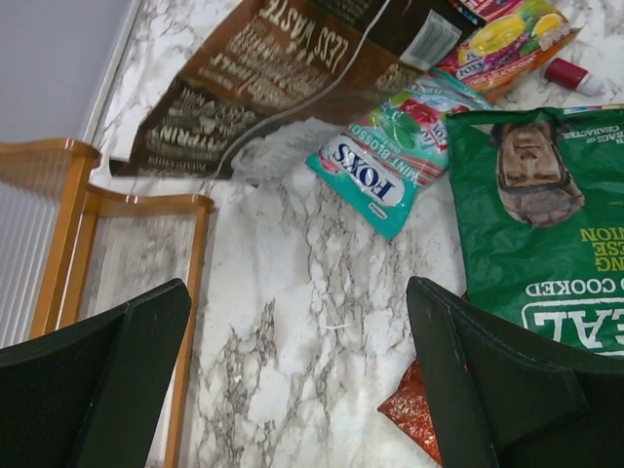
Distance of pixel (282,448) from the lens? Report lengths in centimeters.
37.5 cm
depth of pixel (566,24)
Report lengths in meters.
0.365 m
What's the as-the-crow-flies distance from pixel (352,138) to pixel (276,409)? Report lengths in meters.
0.290 m
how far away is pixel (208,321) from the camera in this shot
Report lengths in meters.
0.433 m
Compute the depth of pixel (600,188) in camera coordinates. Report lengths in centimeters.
34.4 cm
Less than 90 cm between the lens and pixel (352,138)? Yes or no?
yes
